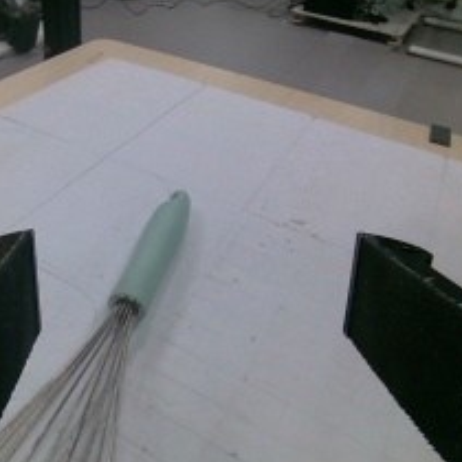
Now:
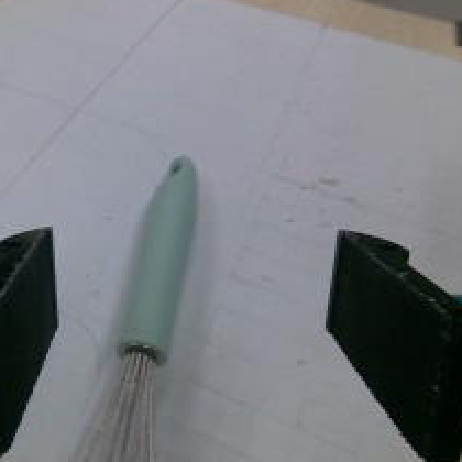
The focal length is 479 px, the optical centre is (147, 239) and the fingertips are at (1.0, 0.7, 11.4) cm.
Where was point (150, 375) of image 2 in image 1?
[131, 323]
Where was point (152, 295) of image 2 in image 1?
[141, 269]
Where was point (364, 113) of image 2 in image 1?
[336, 178]
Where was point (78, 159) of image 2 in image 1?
[100, 189]
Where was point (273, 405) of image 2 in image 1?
[226, 363]
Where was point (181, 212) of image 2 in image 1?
[173, 223]
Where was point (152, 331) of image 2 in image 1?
[137, 290]
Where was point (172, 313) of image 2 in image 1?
[155, 288]
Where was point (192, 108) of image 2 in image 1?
[196, 163]
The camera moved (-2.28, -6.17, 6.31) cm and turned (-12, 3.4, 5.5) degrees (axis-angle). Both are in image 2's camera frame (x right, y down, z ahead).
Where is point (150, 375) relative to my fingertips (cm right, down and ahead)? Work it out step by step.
Same point in image 1: (131, 323)
Lens distortion: small
Corrected for the turn = (131, 323) rotated by (12, -3.4, -5.5) degrees = (106, 225)
Parallax in y = 225 - 375 = -150 px
Pixels from centre = 225 - 239 = -14 px
Depth = (focal length * move down - pixels from centre * move ahead) / parallax = (479 * (-6.17) - (-14) * 6.31) / (-150) = (-2955.43 - (-88.34)) / (-150) = -2867.09 / (-150) = 19.1 cm
Right of the camera = (x - centre x) * depth / focal length = (150 - 147) * 19.1 / 479 = 0.1 cm
Down from the camera = (y - centre y) * depth / focal length = (375 - 239) * 19.1 / 479 = 5.4 cm
From the fingertips = (right, down, depth) - fingertips = (0.1, 5.4, 19.1) - (1.0, 0.7, 11.4) = (-0.9, 4.7, 7.7) cm
Is that point where the fingertips would close? no
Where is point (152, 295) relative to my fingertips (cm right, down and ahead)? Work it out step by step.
Same point in image 1: (141, 269)
Lens distortion: small
Corrected for the turn = (141, 269) rotated by (12, -3.4, -5.5) degrees = (110, 170)
Parallax in y = 170 - 295 = -125 px
Pixels from centre = 170 - 239 = -69 px
Depth = (focal length * move down - pixels from centre * move ahead) / parallax = (479 * (-6.17) - (-69) * 6.31) / (-125) = (-2955.43 - (-435.39)) / (-125) = -2520.04 / (-125) = 20.2 cm
Right of the camera = (x - centre x) * depth / focal length = (152 - 147) * 20.2 / 479 = 0.2 cm
Down from the camera = (y - centre y) * depth / focal length = (295 - 239) * 20.2 / 479 = 2.4 cm
From the fingertips = (right, down, depth) - fingertips = (0.2, 2.4, 20.2) - (1.0, 0.7, 11.4) = (-0.8, 1.7, 8.8) cm
Is that point where the fingertips would close? no
